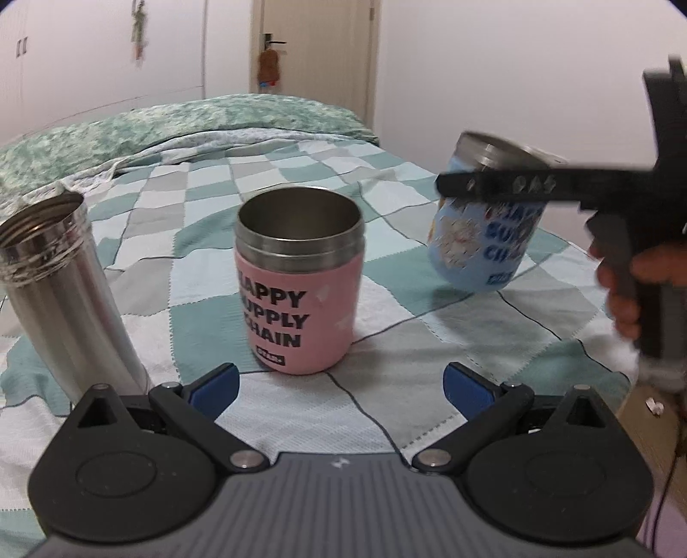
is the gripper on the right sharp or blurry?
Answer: a bit blurry
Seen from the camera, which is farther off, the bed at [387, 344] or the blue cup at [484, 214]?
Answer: bed
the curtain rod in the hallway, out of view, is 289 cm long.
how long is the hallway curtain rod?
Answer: 289 cm
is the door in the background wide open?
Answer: no, the door looks closed.
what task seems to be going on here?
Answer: handling cups with grippers
